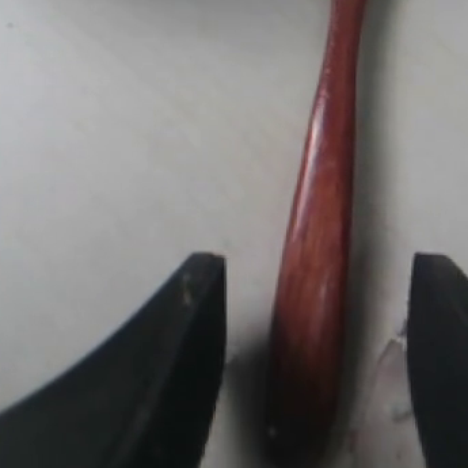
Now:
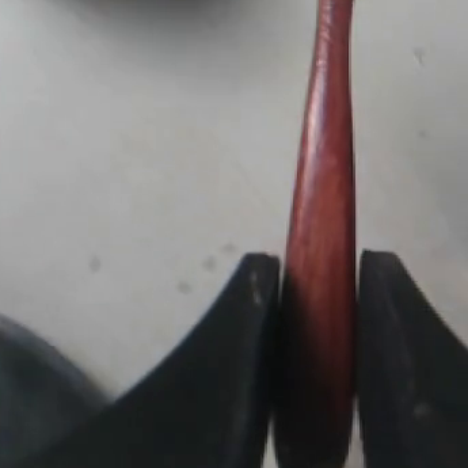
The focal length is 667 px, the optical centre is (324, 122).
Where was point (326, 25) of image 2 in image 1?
moved
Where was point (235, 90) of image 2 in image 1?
[313, 28]
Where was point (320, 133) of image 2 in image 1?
moved
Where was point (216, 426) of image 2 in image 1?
on the gripper
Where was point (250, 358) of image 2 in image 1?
on the gripper
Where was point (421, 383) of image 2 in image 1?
on the gripper
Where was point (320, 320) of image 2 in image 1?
moved
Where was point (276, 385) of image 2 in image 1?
on the gripper
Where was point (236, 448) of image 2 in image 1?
on the gripper
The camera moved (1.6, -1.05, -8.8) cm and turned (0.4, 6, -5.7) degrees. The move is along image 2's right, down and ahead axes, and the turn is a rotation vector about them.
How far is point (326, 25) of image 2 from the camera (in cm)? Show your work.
In image 1: it moved, so can't triangulate
Depth by eye ≈ 12.9 cm
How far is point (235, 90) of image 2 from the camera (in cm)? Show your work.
In image 1: (313, 28)
Lens distortion: small
Corrected for the turn = (313, 28) rotated by (-0.4, -6, 5.7) degrees = (252, 28)
Disparity in y = 28 - 90 = -62 px
Pixels from centre = 28 - 122 = -94 px
Depth = (focal length * move down - pixels from centre * move ahead) / disparity = (667 * (-1.05) - (-94) * (-8.8)) / (-62) = (-700.35 - 827.2) / (-62) = -1527.55 / (-62) = 24.6 cm
